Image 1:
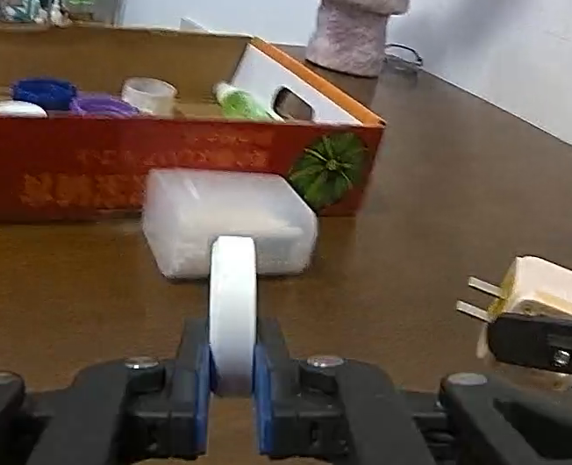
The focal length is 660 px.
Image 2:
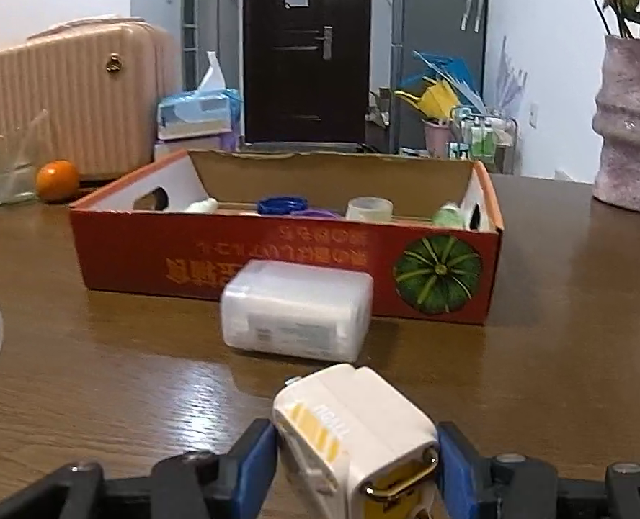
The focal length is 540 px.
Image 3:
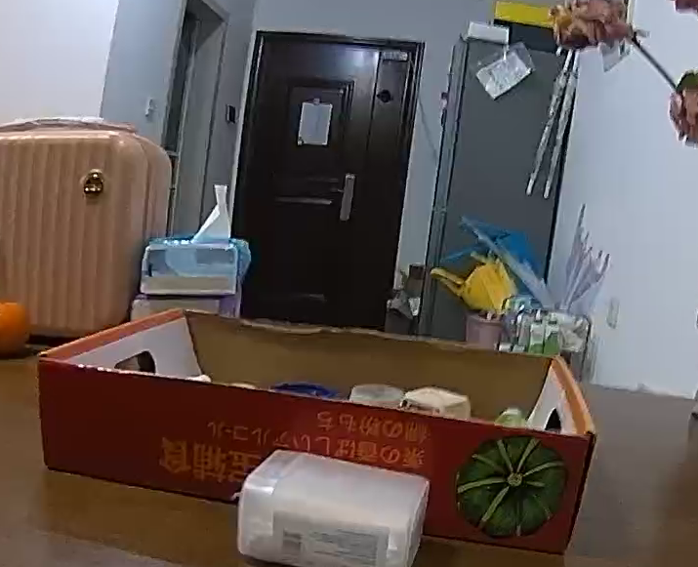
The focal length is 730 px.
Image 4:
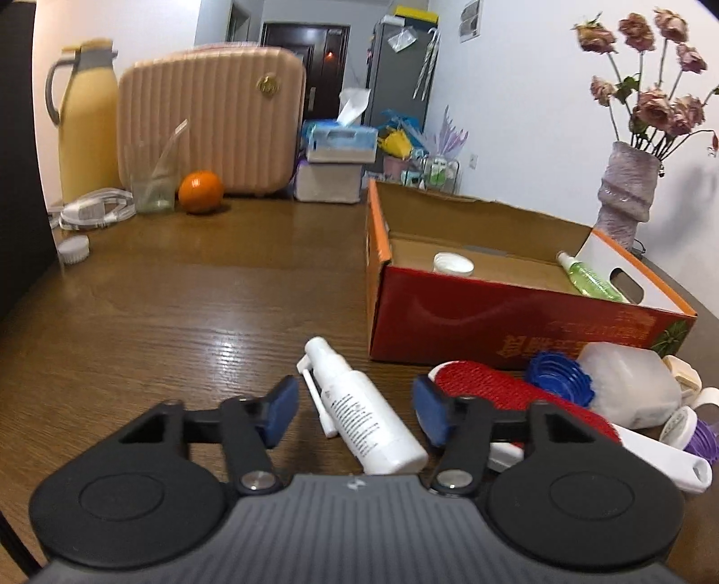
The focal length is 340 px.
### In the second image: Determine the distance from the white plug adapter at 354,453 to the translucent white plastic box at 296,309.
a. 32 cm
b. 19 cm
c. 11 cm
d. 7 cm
b

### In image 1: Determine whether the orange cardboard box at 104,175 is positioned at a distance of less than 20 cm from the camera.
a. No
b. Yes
a

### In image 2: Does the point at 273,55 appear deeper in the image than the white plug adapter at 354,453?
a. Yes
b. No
a

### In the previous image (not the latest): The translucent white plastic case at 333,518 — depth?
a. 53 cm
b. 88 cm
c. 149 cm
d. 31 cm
d

